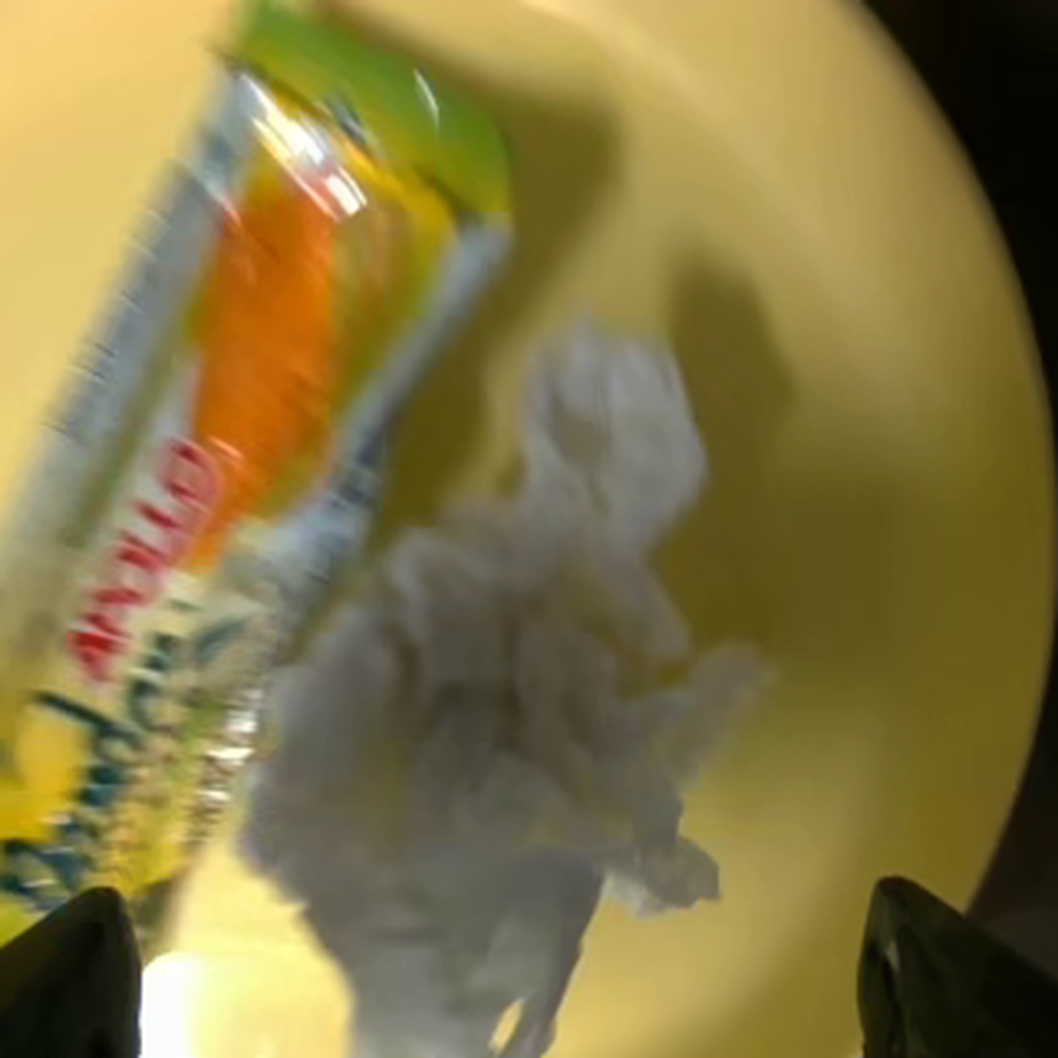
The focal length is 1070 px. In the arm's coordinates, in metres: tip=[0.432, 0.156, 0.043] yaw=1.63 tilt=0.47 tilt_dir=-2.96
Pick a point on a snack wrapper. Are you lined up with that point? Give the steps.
Snack wrapper: at (44, 779)
Spot straight below the gripper: (485, 933)
Error right in the image ≈ -0.058 m
Error up in the image ≈ 0.011 m
Image right, in the arm's axes = (cos(yaw), sin(yaw)) = (cos(1.63), sin(1.63)) = (-0.059, 0.998)
Image up, in the arm's axes = (-sin(yaw), cos(yaw)) = (-0.998, -0.059)
Move = error right · image right + error up · image up = -0.058 · (-0.059, 0.998) + 0.011 · (-0.998, -0.059) = (-0.008, -0.059) m
Goal = tip + move = (0.432, 0.156) + (-0.008, -0.059) = (0.424, 0.097) m
Distance to move = √((-0.008)² + (-0.059)²) = 0.060 m
Lined up (within 0.02 m)? 0.060 ≥ 0.02, so no
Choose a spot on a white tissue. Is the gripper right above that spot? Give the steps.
White tissue: at (492, 736)
Spot straight below the gripper: (485, 933)
Error right in the image ≈ 0.001 m
Error up in the image ≈ 0.021 m
Image right, in the arm's axes = (cos(yaw), sin(yaw)) = (cos(1.63), sin(1.63)) = (-0.059, 0.998)
Image up, in the arm's axes = (-sin(yaw), cos(yaw)) = (-0.998, -0.059)
Move = error right · image right + error up · image up = 0.001 · (-0.059, 0.998) + 0.021 · (-0.998, -0.059) = (-0.021, 0.000) m
Goal = tip + move = (0.432, 0.156) + (-0.021, 0.000) = (0.411, 0.156) m
Distance to move = √((-0.021)² + 0.000²) = 0.021 m
Lined up (within 0.02 m)? 0.021 ≥ 0.02, so no
